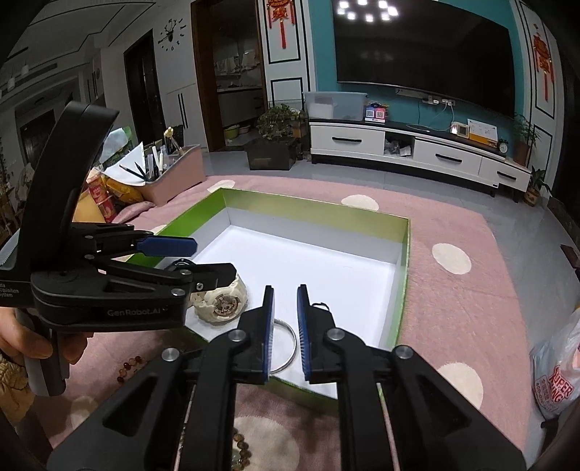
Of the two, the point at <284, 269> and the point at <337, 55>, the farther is the point at <337, 55>.
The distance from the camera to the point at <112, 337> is 7.9 in.
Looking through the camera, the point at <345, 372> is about 2.4 in away.
